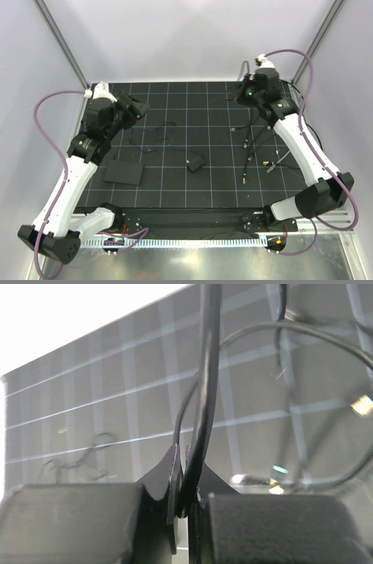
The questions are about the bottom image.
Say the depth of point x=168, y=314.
0.478 m

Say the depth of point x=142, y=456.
0.479 m

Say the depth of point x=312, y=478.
0.336 m

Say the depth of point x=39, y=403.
0.662 m

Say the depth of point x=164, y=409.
0.464 m

